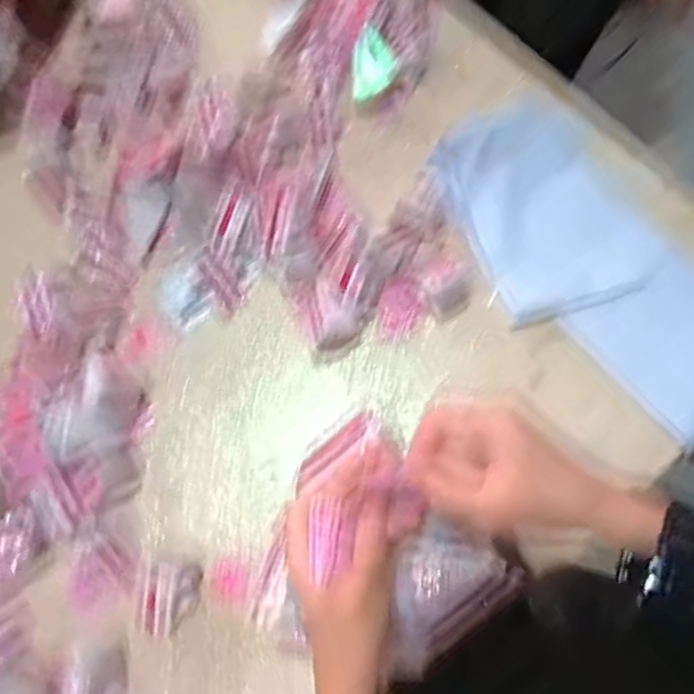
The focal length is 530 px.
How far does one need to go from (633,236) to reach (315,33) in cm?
57.1

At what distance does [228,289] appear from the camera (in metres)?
0.73

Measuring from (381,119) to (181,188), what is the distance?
331mm

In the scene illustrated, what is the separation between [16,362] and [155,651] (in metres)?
0.39

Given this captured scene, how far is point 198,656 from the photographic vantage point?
614 millimetres

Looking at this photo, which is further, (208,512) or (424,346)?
(424,346)

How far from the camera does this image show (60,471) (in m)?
0.62

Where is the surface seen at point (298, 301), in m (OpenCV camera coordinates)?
(-0.066, -0.061, 0.722)

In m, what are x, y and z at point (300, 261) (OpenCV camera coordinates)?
(-0.063, -0.114, 0.713)

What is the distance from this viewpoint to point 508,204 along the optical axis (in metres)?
0.79

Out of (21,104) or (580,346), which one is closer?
(580,346)

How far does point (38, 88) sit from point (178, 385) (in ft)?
1.69

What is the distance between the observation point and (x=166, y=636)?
2.006ft

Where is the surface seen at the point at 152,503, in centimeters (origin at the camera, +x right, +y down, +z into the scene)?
(-24.0, 19.3, 65.9)

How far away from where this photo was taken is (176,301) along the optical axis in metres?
0.75

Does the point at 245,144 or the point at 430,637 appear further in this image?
the point at 245,144

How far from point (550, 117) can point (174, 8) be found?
64.5cm

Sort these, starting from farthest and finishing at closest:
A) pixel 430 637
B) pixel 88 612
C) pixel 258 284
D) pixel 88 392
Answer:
1. pixel 258 284
2. pixel 88 392
3. pixel 88 612
4. pixel 430 637

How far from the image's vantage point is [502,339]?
73.5 centimetres

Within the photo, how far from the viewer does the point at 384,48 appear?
0.81 m

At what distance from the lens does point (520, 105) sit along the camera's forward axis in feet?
2.68

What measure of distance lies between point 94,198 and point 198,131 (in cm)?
18.7

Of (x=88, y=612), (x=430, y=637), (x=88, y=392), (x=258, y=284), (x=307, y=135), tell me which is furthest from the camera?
(x=307, y=135)
